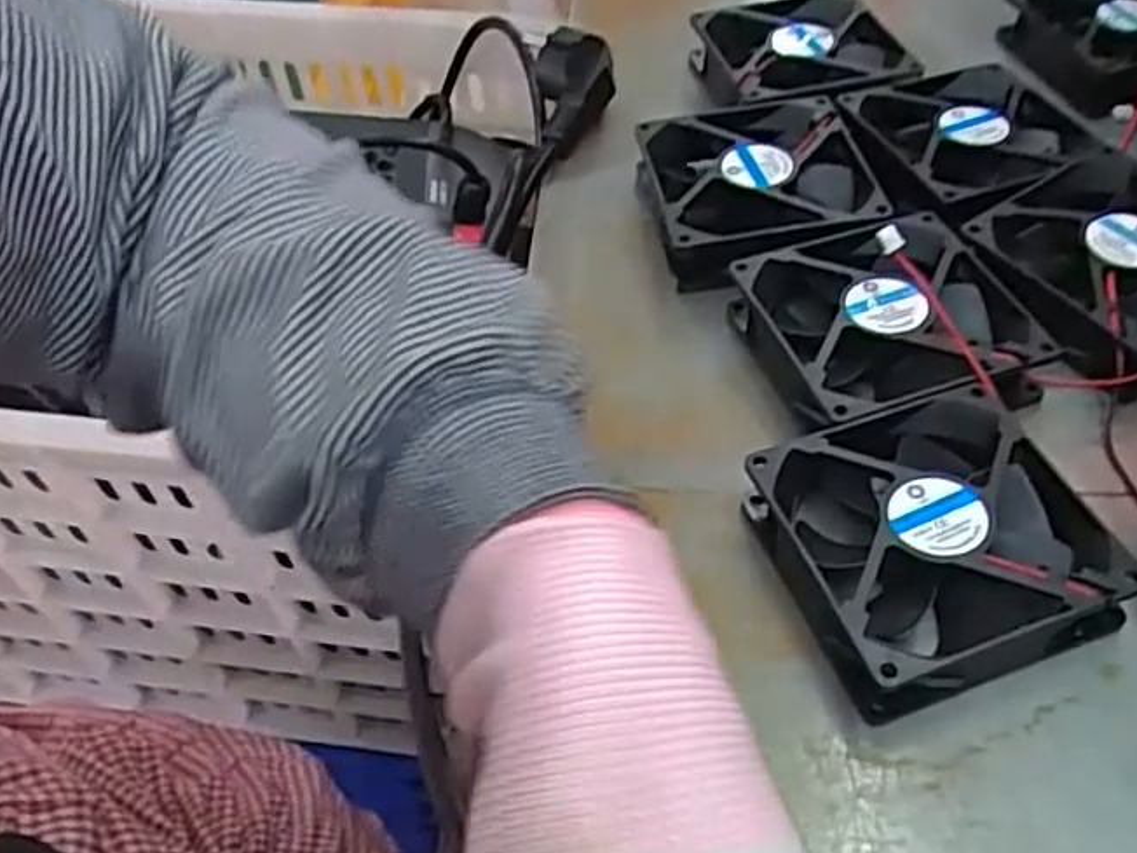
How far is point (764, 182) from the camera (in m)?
0.434
